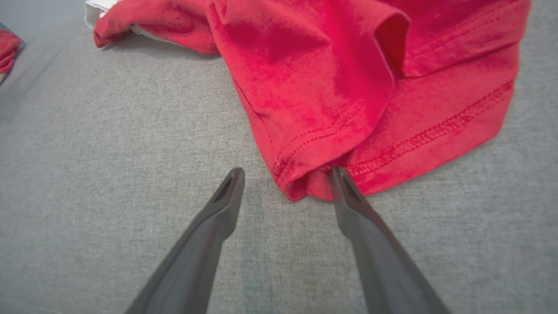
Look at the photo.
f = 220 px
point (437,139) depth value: 9.4 cm.
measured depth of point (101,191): 13.7 cm.
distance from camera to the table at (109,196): 13.5 cm.
